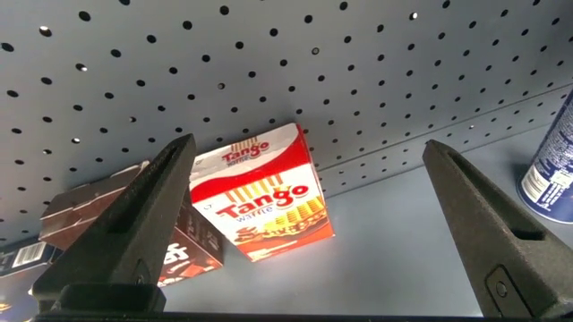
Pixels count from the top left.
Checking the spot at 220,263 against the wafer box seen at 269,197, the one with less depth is the wafer box seen at 269,197.
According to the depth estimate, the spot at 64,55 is 17.9 centimeters from the camera.
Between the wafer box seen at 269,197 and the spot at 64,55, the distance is 16.9 centimeters.
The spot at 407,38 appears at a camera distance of 22.4 centimeters.
